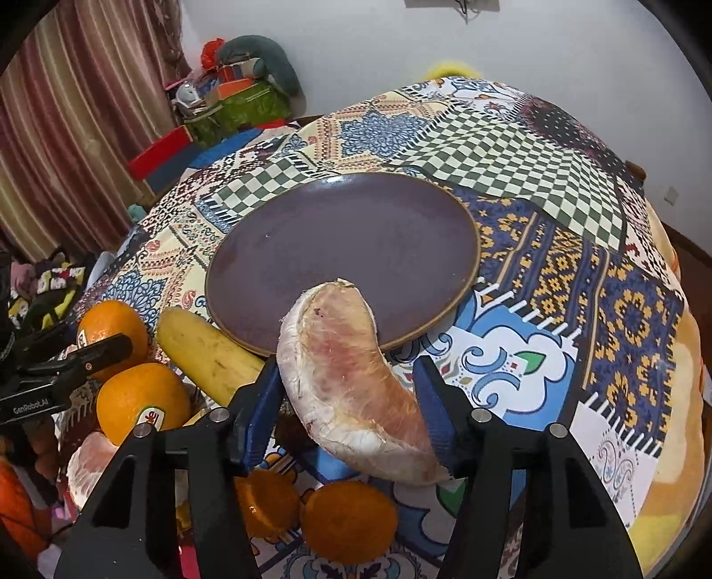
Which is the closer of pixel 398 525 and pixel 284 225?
pixel 398 525

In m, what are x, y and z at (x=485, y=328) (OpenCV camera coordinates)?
(0.072, 0.017, 0.131)

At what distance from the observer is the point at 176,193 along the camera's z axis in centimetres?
33.7

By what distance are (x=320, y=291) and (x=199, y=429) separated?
77mm

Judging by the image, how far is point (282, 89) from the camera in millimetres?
1224

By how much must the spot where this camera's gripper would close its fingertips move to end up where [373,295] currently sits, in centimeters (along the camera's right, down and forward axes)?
(1.4, -3.6, 3.2)

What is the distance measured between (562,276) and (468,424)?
135 millimetres

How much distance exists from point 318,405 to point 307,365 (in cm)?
1.6

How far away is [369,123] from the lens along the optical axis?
0.34 metres

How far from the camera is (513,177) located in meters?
0.22

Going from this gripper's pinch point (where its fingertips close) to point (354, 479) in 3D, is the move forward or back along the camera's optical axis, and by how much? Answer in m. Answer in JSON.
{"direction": "back", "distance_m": 0.028}

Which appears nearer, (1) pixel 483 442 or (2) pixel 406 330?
(1) pixel 483 442

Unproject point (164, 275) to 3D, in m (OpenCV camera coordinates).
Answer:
(-0.175, -0.019, 0.221)

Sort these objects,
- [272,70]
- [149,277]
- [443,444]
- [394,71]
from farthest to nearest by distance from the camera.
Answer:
[272,70], [394,71], [149,277], [443,444]

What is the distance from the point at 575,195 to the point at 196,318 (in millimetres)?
330

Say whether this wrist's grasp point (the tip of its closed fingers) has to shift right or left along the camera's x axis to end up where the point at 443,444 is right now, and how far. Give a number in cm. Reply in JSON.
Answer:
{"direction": "right", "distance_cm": 2.7}

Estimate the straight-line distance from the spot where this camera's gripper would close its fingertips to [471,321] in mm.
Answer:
69

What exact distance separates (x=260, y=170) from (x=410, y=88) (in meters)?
0.30

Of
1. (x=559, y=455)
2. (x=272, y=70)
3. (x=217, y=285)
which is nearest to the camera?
(x=559, y=455)

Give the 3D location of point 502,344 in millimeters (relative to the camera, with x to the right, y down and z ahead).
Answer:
(79, 25, 124)

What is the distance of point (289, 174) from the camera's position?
0.950ft

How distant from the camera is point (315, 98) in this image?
1.30 m

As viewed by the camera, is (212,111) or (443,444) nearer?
(443,444)

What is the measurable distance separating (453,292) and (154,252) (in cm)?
28.1

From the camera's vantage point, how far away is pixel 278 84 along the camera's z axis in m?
1.18

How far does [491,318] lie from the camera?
13.4 cm

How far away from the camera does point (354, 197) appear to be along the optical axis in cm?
23.0
